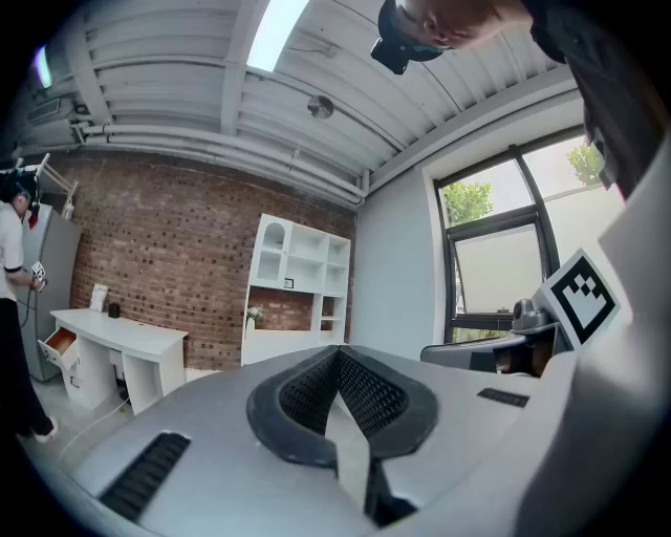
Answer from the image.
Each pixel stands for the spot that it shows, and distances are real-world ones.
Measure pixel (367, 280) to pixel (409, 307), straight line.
around 2.1 ft
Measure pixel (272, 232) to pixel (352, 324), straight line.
around 4.8 ft
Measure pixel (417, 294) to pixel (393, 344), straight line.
around 1.8 ft
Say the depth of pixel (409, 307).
around 4.5 ft
